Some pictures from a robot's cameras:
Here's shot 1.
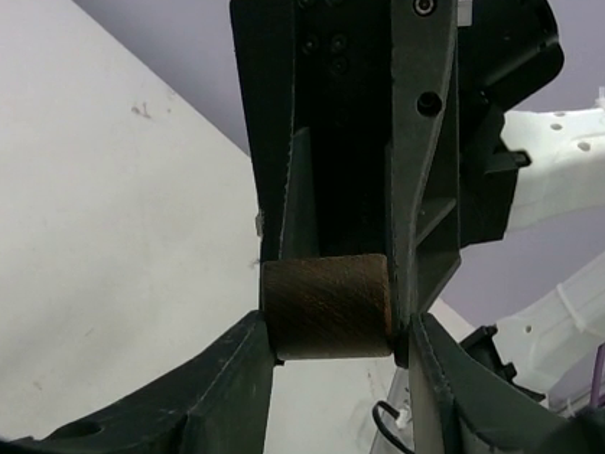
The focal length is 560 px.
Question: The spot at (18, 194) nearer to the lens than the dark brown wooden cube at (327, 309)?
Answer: no

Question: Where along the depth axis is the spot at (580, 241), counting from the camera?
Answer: 73.9 cm

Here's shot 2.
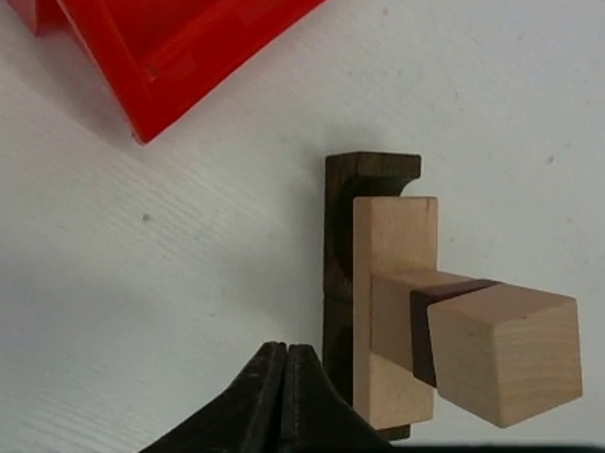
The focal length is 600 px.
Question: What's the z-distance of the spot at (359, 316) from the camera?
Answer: 23.2 cm

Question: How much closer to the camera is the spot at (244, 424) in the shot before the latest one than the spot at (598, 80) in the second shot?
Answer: 21.6 cm

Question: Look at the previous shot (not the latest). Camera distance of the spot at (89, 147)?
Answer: 63.7 cm

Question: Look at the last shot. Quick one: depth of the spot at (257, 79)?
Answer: 25.0 cm

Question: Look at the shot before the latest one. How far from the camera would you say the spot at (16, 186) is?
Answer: 54.3 cm

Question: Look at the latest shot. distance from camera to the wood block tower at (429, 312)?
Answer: 18.5 cm

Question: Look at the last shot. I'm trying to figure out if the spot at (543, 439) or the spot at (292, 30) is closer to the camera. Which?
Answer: the spot at (292, 30)

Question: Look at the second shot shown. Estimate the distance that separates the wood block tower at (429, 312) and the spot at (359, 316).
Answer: 5.1 cm

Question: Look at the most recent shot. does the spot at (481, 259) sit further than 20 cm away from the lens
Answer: yes

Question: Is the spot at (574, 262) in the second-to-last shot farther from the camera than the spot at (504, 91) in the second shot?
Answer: yes

